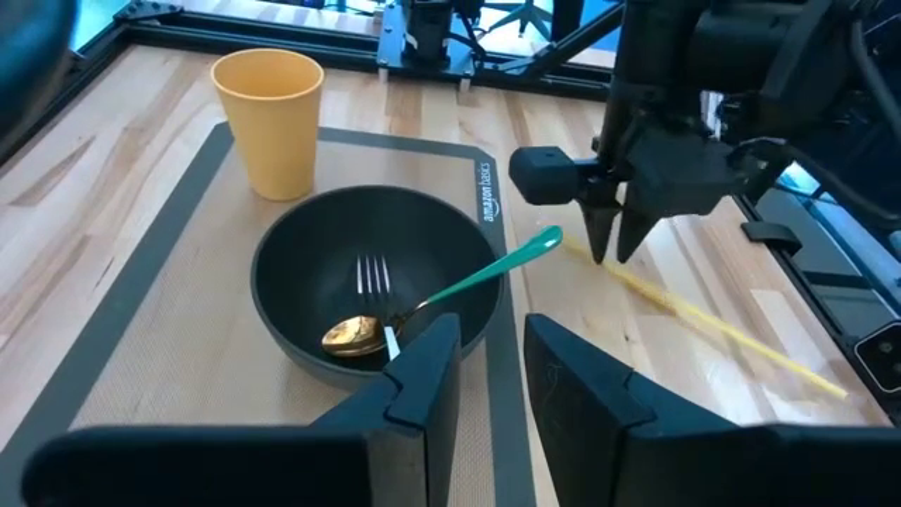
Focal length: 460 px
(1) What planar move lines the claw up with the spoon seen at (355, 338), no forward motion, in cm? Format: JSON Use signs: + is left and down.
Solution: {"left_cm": 7.6, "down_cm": 9.8}
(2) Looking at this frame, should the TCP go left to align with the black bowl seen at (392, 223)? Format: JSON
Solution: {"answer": true}
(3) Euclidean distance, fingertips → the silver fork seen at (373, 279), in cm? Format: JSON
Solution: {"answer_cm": 24.2}
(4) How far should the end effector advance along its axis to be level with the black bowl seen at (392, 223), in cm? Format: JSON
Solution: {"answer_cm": 23.6}
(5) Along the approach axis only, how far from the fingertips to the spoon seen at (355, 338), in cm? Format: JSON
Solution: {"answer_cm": 16.8}
